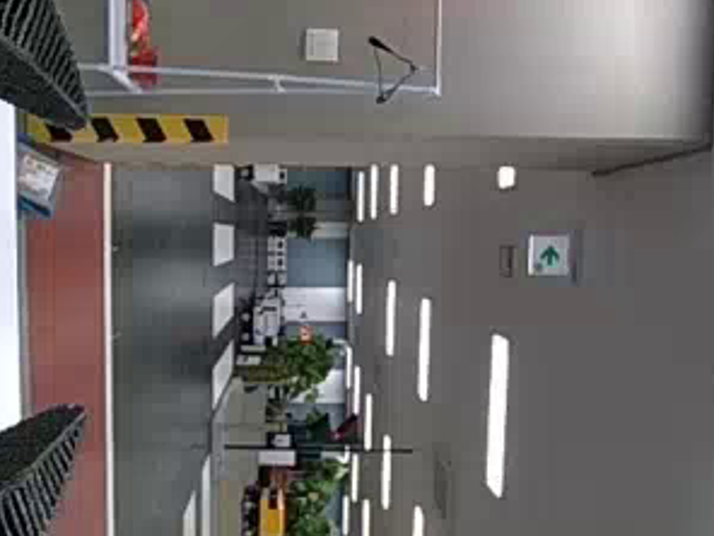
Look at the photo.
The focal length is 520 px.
Q: does the surface at (599,416) sit closer to the lens than the surface at (686,191) does
Write 1 for yes and 0 for no.
A: 0
Q: Can you tell me which is farther away, the surface at (223,143) or the surface at (95,317)?
A: surface at (95,317)
Q: What depth would a depth sensor at the camera report for the surface at (640,356)? Answer in feet. Leave out the unit.
A: 8.6
